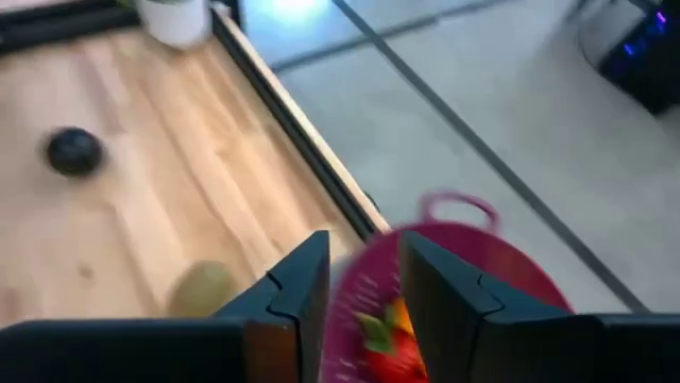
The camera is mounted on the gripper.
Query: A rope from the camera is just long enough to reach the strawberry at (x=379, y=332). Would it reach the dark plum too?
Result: No
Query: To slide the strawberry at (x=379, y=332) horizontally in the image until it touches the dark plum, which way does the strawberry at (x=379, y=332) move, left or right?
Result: Left
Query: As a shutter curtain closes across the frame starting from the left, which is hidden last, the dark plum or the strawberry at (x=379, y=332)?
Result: The strawberry
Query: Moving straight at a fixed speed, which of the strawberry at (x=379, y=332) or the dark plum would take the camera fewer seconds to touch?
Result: The strawberry
